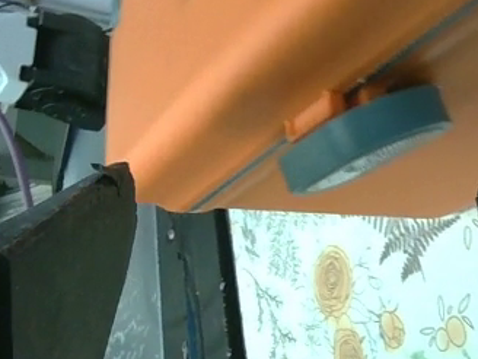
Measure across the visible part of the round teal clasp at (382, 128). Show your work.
Real span ≈ 4.1 cm
Edge pixels: (286, 177), (442, 99)
Span in pixels = √((442 - 286)² + (177 - 99)²) = 174 px
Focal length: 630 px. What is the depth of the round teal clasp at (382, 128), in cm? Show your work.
Distance from the camera = focal length · real span / span in pixels = 630 · 4.1 / 174 = 14.8 cm
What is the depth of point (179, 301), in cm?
53.5
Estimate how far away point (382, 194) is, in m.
0.230
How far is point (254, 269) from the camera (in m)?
0.442
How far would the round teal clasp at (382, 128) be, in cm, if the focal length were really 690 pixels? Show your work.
Distance from the camera = focal length · real span / span in pixels = 690 · 4.1 / 174 = 16.3 cm
